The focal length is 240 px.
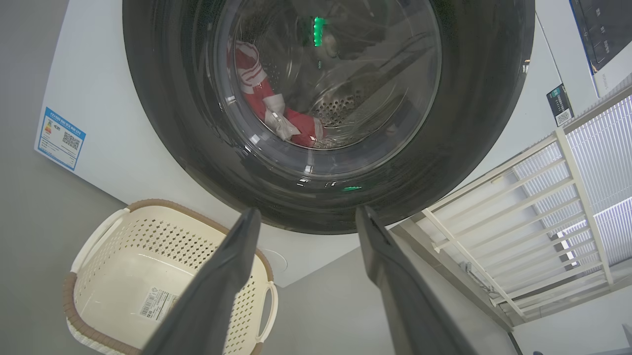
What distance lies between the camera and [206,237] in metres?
0.471

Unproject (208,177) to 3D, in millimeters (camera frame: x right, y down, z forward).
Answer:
(-166, 8, 376)

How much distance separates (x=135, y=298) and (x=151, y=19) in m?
0.445

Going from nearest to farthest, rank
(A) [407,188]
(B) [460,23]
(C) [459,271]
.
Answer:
(B) [460,23]
(A) [407,188]
(C) [459,271]

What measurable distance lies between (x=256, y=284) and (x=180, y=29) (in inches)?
17.51

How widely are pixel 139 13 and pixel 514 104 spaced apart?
45.7cm

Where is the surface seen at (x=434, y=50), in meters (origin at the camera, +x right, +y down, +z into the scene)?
(0.151, -0.154, 0.300)

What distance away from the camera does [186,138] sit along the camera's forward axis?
0.344 meters

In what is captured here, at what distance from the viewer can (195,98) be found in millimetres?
325

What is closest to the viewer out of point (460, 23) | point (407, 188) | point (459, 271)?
point (460, 23)

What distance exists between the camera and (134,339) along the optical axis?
37.8 centimetres

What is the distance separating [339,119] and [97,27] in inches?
15.21

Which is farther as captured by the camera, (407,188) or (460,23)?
(407,188)

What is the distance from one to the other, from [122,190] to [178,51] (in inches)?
12.70

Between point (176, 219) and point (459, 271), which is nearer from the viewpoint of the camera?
point (176, 219)

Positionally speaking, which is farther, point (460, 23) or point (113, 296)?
point (113, 296)

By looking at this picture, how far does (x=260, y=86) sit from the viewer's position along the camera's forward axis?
17.52 inches

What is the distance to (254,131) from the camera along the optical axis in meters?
0.407

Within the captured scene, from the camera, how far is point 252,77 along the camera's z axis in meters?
0.438

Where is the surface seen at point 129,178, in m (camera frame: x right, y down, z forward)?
(-0.344, 0.012, 0.441)

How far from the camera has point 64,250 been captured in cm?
38.1

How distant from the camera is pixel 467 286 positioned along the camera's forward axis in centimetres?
145.8

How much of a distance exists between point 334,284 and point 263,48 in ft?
2.425
